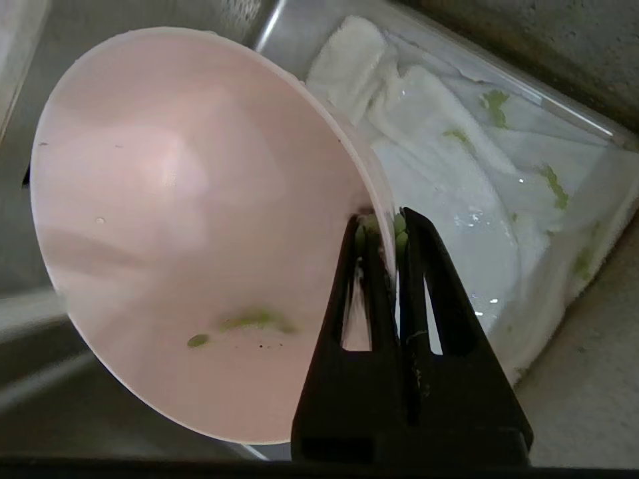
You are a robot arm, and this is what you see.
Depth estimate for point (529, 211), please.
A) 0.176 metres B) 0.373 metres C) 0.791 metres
B)
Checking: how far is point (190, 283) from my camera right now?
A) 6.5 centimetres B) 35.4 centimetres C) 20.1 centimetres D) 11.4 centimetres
C)
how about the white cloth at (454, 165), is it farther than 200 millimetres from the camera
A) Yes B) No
A)
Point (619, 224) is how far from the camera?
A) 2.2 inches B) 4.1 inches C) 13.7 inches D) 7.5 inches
C)
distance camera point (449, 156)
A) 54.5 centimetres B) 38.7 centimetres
B)
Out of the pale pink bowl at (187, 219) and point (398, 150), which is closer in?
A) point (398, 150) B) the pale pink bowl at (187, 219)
B)
